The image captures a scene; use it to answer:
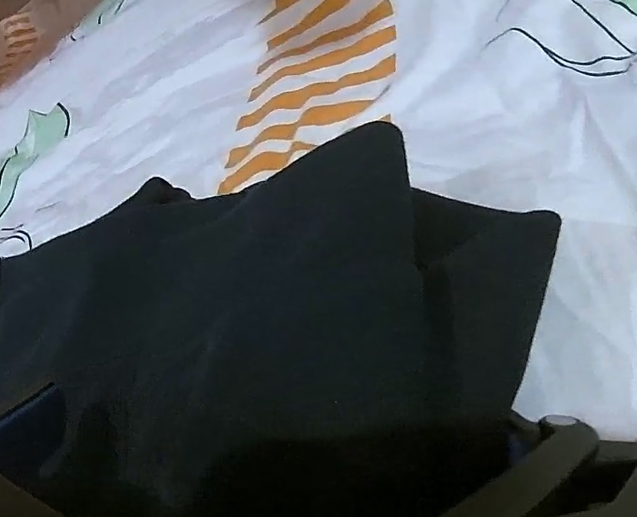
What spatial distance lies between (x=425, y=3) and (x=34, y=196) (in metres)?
0.342

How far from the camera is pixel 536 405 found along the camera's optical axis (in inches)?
4.48

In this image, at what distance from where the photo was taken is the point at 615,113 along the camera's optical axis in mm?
155

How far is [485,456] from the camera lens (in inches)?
3.82

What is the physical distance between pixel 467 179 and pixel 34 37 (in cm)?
124.5

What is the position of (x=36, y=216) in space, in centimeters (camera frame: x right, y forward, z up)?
(-21.2, 39.5, 3.2)

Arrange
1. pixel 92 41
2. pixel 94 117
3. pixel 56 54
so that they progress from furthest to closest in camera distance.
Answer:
pixel 56 54 > pixel 92 41 > pixel 94 117

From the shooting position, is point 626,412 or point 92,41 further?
point 92,41

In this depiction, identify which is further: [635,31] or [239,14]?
[239,14]

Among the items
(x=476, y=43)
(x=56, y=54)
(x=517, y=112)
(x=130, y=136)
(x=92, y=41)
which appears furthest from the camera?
(x=56, y=54)

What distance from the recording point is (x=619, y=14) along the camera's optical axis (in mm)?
180

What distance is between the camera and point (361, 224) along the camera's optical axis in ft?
0.427

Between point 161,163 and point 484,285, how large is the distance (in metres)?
0.256

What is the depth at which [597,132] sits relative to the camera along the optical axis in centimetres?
15.8

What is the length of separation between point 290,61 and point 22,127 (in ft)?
1.559

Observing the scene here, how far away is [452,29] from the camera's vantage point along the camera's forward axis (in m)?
0.249

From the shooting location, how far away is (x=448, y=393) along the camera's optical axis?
10.5cm

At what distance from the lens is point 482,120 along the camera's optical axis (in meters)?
0.197

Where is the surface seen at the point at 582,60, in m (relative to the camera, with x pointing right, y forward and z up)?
(0.095, 0.179, 0.069)

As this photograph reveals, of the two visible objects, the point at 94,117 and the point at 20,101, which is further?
the point at 20,101

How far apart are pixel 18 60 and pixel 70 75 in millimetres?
612

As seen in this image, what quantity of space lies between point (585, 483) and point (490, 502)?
2.5cm

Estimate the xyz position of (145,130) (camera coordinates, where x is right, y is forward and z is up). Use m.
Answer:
(-0.122, 0.387, 0.092)
